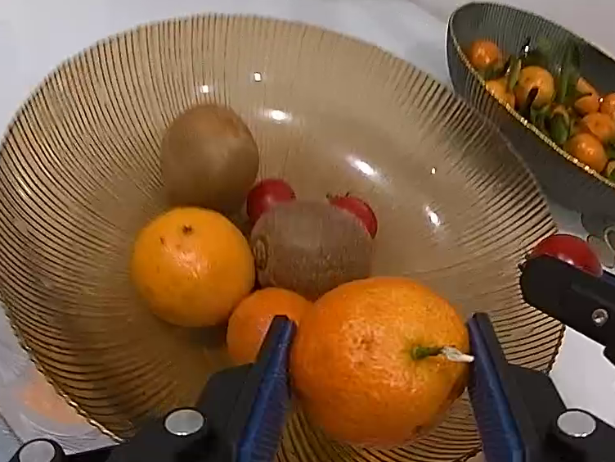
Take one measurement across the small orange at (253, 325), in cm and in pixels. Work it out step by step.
Actual size ≈ 3.8 cm
Edges: (226, 347), (296, 292)
Size in pixels = √((296 - 226)² + (347 - 292)²) = 89 px
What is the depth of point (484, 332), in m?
0.109
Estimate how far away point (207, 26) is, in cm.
28.0
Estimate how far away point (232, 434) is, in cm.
7.5
